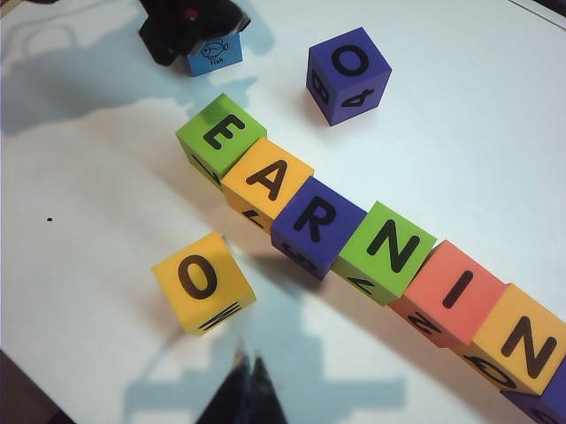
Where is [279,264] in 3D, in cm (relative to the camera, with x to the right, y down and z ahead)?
(-0.7, 4.3, 31.8)

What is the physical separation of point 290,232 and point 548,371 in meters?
0.168

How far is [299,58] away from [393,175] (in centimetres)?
14.6

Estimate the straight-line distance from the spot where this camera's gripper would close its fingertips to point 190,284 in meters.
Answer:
0.175

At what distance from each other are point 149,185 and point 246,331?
0.478ft

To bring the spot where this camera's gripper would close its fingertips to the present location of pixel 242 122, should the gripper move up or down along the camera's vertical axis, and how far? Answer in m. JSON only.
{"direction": "up", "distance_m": 0.102}

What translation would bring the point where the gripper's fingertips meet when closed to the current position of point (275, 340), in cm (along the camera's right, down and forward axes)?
(0.0, 5.9, 20.3)

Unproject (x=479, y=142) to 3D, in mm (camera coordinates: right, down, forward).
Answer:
(170, -61, 358)

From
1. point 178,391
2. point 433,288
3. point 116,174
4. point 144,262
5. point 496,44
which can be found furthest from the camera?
point 496,44

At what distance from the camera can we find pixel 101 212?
33.0cm

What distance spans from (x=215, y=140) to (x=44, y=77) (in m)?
0.206

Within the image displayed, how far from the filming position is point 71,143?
0.350m

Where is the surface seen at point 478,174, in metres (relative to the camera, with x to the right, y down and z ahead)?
(0.163, -0.031, 0.348)

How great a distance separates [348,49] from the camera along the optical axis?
1.076 ft

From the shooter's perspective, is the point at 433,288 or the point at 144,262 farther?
the point at 144,262

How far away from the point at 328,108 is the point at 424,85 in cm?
10.3

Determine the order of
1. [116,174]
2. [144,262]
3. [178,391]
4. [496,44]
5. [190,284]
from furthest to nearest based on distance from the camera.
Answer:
[496,44] → [116,174] → [144,262] → [178,391] → [190,284]

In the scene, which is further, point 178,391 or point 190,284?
point 178,391

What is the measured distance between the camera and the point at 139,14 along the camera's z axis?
399 millimetres

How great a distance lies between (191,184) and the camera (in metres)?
0.340

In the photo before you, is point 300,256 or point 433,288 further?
point 300,256

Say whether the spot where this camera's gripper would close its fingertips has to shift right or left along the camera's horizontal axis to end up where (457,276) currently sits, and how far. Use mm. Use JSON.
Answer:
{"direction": "right", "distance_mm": 111}

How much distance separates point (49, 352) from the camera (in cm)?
29.3

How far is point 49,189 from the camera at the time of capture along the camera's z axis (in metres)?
0.336

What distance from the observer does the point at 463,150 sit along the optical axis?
35.5 cm

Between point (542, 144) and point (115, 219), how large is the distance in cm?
37.3

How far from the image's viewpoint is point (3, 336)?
0.972ft
